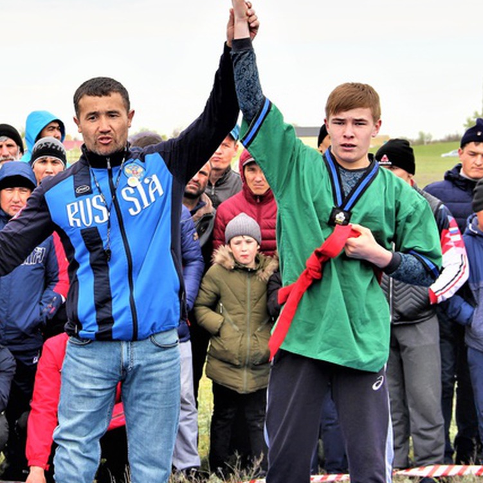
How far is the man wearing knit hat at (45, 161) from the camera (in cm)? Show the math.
Opposite edges: (41, 138), (53, 176)
Real size ≈ 30.7 cm
Apparent size = √((53 − 41)² + (176 − 138)²) = 40 px
Focal length ≈ 970 px
Depth = focal length × real size / apparent size = 970 × 30.7 / 40 = 744.5 cm
